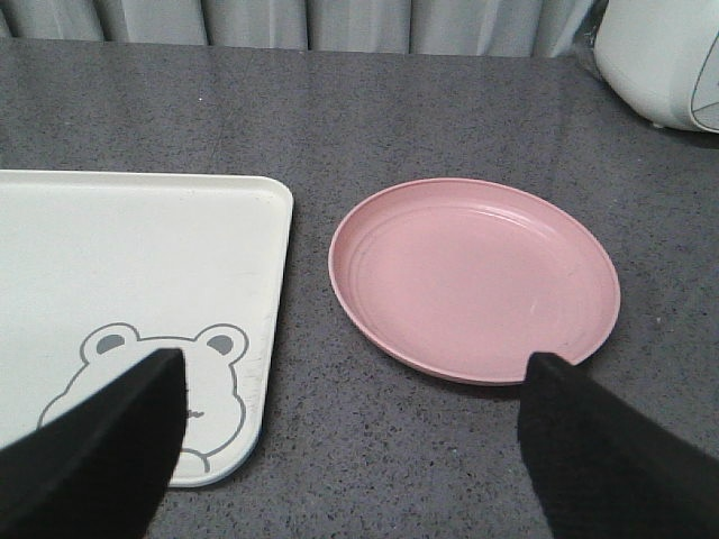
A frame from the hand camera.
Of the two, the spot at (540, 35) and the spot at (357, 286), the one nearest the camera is the spot at (357, 286).
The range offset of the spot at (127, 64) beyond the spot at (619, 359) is 0.304 metres.
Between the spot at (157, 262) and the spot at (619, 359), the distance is 0.330 metres.
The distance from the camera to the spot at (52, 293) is 0.393 metres.
